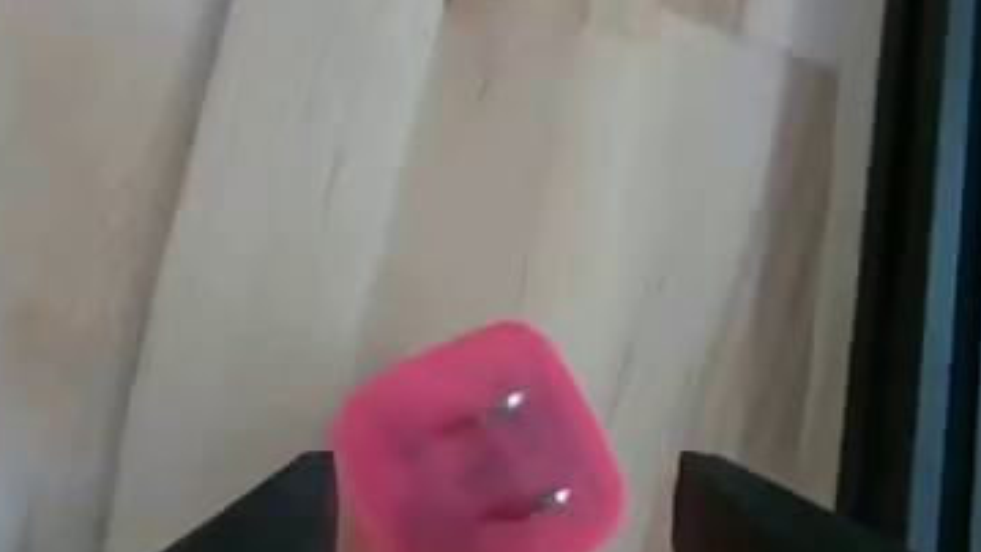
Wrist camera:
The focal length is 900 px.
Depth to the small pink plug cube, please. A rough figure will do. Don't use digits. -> Thirteen centimetres
